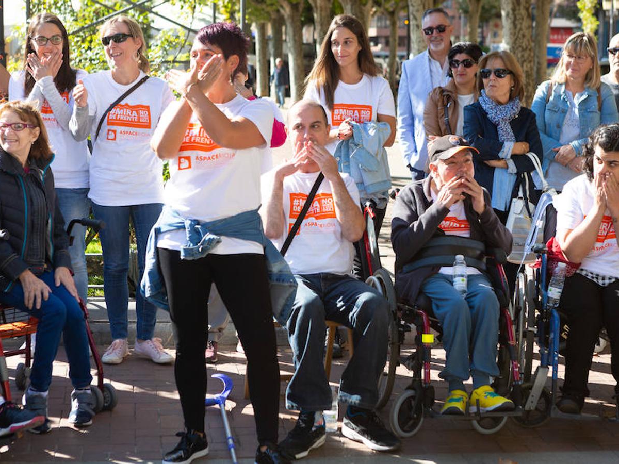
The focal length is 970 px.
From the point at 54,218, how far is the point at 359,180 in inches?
75.8

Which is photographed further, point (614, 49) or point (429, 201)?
point (614, 49)

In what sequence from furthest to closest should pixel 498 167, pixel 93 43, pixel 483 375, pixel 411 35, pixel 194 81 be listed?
pixel 411 35, pixel 93 43, pixel 498 167, pixel 483 375, pixel 194 81

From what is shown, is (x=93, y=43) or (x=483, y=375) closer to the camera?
(x=483, y=375)

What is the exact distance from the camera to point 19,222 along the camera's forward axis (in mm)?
5074

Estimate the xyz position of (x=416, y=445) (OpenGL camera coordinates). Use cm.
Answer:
(54, -108, -488)

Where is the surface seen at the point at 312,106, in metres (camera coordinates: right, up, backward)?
(0.02, 0.67, -5.18)

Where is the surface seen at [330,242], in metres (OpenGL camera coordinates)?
(0.12, -0.06, -5.32)

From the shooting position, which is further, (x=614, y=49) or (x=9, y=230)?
(x=614, y=49)

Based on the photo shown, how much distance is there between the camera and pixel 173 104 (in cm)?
431

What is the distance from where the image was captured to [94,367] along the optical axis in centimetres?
598

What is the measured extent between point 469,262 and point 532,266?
0.42 meters

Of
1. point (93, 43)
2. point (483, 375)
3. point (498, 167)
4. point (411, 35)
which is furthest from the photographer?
point (411, 35)

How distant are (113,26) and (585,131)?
319cm

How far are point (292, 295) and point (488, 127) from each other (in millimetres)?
2308

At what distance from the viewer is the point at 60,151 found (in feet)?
19.4

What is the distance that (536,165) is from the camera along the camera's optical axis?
607cm

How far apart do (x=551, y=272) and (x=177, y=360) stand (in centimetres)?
214

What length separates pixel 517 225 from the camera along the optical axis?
5979mm

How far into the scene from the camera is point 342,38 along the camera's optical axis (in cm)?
627

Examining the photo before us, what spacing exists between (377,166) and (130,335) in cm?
207

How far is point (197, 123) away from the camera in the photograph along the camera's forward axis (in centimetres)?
427

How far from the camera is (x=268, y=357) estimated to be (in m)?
4.37
